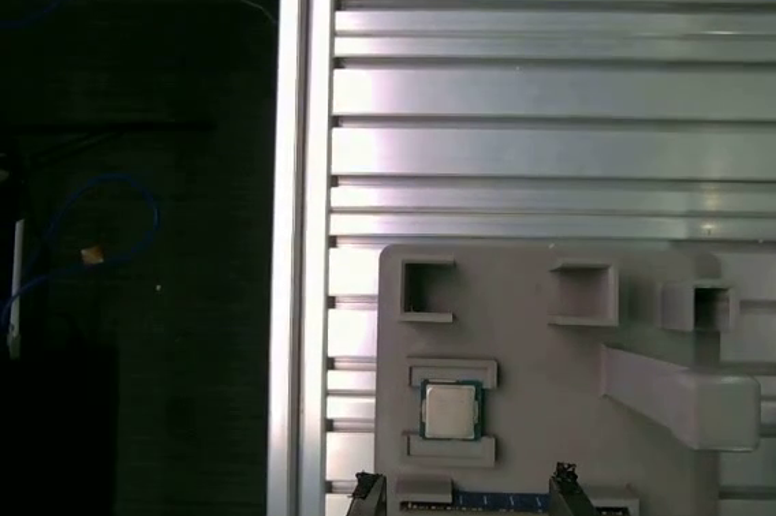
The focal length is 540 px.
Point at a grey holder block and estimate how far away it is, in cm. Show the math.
Position in the image: (712, 411)
Edges: (672, 433), (686, 369)
Apparent span = sqrt((686 - 672)**2 + (433 - 369)**2) = 66 px
Physical span ~ 2.7 cm
Distance from the camera = focal length * physical span / apparent span = 540 * 2.7 / 66 = 22.1 cm
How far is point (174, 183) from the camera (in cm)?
122.8
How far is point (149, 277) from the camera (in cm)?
122.1
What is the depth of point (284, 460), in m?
0.350
